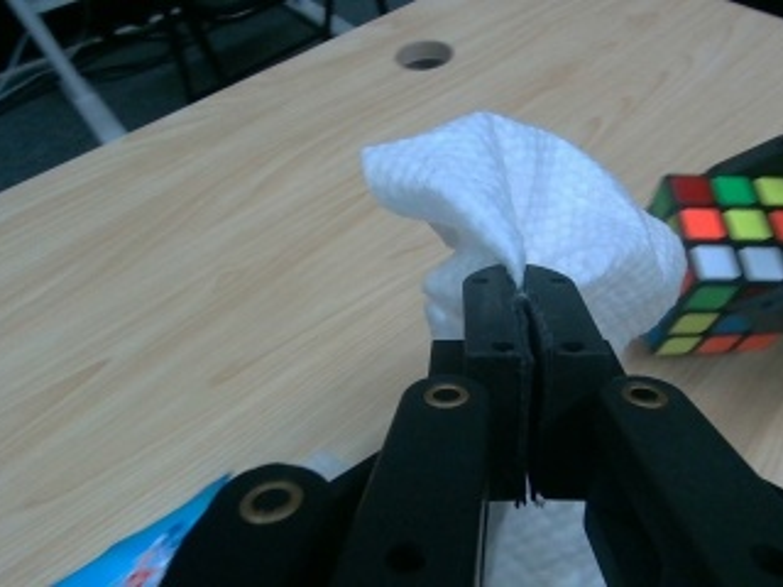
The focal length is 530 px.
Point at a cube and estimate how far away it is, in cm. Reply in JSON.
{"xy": [740, 223], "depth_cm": 20.8}
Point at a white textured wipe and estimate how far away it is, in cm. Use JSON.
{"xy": [517, 199], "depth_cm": 14.4}
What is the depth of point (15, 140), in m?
1.452
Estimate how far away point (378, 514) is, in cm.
5.4
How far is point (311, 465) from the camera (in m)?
0.241
